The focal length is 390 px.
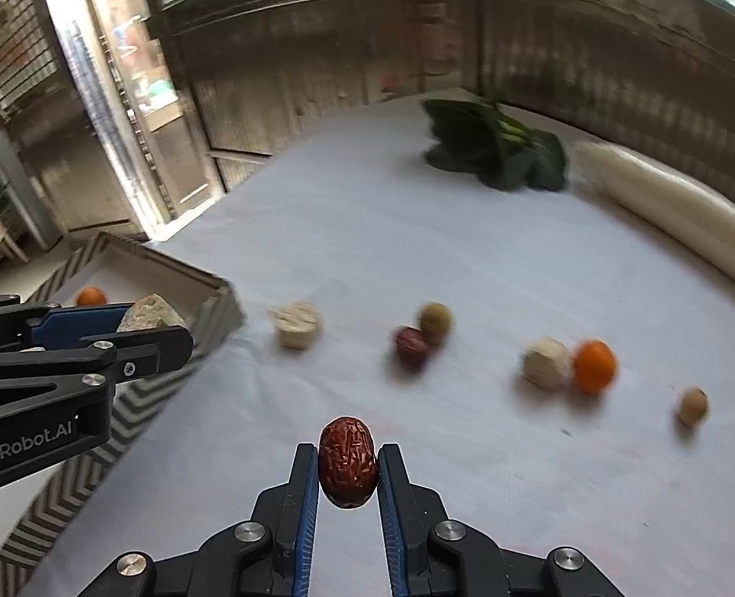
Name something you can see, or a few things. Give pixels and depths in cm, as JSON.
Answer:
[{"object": "tray", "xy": [85, 466], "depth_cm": 17.0}]

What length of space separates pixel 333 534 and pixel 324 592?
0.100 feet

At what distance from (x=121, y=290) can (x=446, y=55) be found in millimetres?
565

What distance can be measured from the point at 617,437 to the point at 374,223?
0.25 metres

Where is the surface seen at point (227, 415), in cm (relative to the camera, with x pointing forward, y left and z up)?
(21.6, 8.5, -7.0)

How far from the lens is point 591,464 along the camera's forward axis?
17.5 cm

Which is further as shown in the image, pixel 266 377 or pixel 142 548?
pixel 266 377

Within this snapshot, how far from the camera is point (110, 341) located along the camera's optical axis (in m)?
0.11

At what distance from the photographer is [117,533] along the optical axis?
0.16 metres

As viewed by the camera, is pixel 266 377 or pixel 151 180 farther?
pixel 151 180

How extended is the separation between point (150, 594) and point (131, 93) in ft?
6.76

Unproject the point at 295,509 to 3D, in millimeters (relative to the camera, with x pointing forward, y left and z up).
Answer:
(80, 16, -49)

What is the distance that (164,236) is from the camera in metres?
1.83

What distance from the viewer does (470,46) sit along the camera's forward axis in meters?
0.49

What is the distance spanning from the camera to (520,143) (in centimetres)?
37.7

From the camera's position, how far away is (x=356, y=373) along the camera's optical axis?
0.23m

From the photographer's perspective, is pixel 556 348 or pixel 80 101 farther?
pixel 80 101

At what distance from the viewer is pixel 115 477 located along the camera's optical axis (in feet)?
0.61
